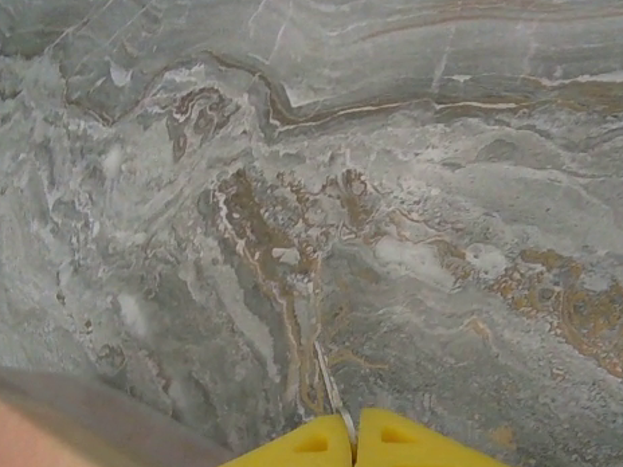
depth to the surface at [600, 336] ... 17.2 cm
Distance (the surface at [600, 336], the surface at [322, 422]) ... 13.0 cm
closer: the surface at [306, 238] or the surface at [18, 26] ... the surface at [306, 238]
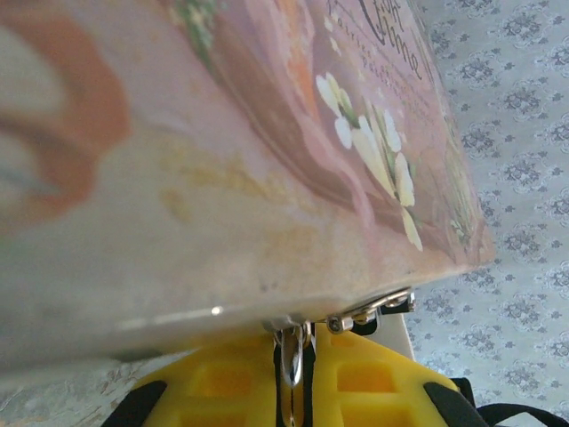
depth to the surface at [502, 177] ... 148.0 cm
Distance (the surface at [532, 110], the surface at [511, 46]) ... 28.5 cm
closer: the surface at [318, 398] or the surface at [511, 46] ... the surface at [318, 398]
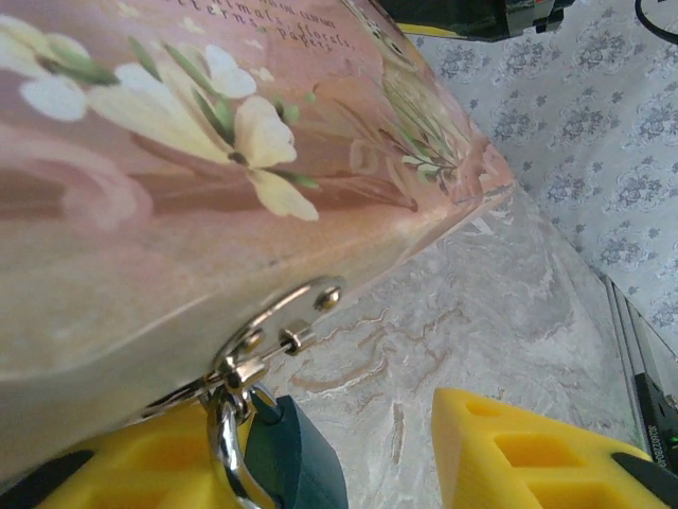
depth to the surface at [504, 257] ... 35.1 cm
Distance (the surface at [217, 403], the surface at [360, 159]) ... 5.0 cm
closer: the surface at [337, 84] or the surface at [593, 16] ... the surface at [337, 84]
